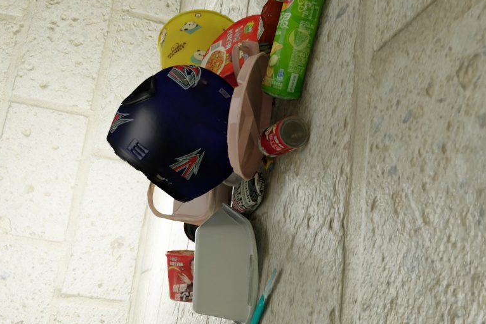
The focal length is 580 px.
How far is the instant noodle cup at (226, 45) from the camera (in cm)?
128.2
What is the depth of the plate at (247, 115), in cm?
104.5
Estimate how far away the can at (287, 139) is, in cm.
100.1
